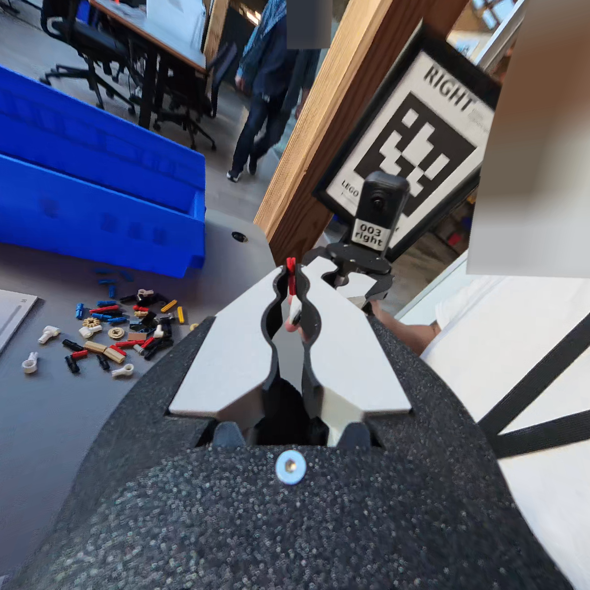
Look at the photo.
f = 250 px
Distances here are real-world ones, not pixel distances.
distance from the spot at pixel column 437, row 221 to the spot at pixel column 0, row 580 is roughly 64.1 centimetres
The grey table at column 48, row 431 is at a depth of 17.7 centimetres.
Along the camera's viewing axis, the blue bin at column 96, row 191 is 23.0 centimetres out.
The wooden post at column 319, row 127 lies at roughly 60.0 centimetres from the camera.
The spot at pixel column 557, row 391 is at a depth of 21.6 centimetres.
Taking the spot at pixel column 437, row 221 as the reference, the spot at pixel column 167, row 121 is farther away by 238.4 centimetres.
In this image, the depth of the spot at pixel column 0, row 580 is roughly 12.9 centimetres.
